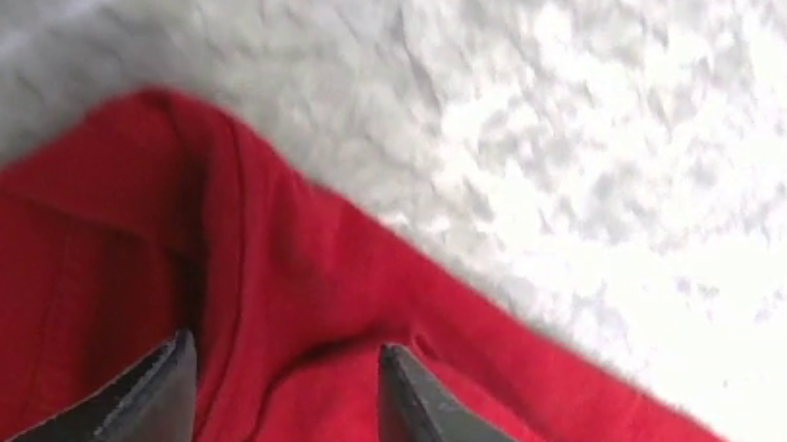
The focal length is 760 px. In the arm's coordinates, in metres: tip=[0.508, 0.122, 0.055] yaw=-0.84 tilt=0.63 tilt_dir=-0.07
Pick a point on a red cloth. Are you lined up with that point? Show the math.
Red cloth: at (157, 222)
Going straight down, the gripper lands at: (231, 293)
Offset right in the picture ≈ -0.014 m
Offset up in the picture ≈ 0.018 m
Picture right, in the arm's axes = (cos(yaw), sin(yaw)) = (cos(-0.84), sin(-0.84)) = (0.667, -0.745)
Picture up, in the arm's axes = (-sin(yaw), cos(yaw)) = (0.745, 0.667)
Move = offset right · picture right + offset up · picture up = -0.014 · (0.667, -0.745) + 0.018 · (0.745, 0.667) = (0.004, 0.022) m
Target = tip + move = (0.508, 0.122) + (0.004, 0.022) = (0.512, 0.144) m
Length of the move = √(0.004² + 0.022²) = 0.022 m
Lined up (within 0.02 m)? 0.022 ≥ 0.02, so no
